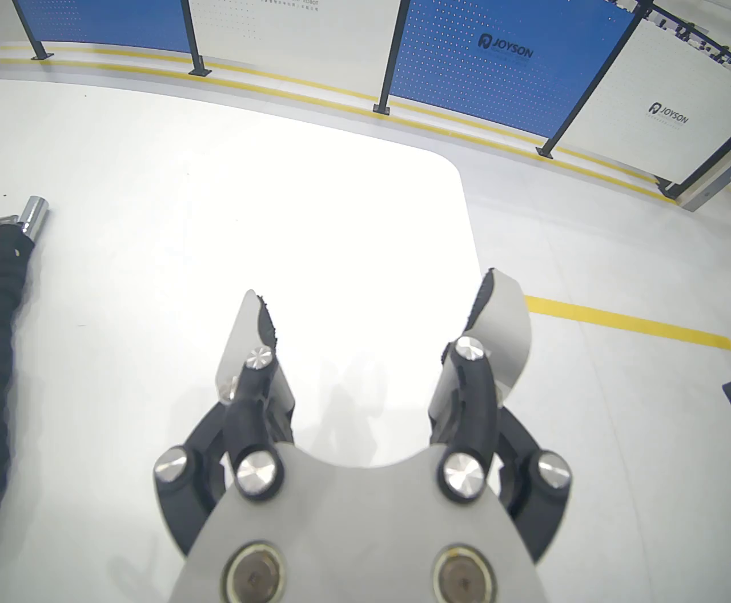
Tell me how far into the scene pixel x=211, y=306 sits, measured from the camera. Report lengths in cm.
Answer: The camera is 21.8 centimetres from pixel x=211, y=306.
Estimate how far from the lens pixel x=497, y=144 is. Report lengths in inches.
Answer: Looks like 85.8 inches.
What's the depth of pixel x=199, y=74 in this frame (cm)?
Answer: That's 206.3 centimetres.
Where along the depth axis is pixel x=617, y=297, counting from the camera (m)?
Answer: The camera is 1.433 metres from pixel x=617, y=297.
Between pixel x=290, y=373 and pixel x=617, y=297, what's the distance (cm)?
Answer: Straight line: 189.5 centimetres.
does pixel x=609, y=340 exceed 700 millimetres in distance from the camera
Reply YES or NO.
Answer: YES.
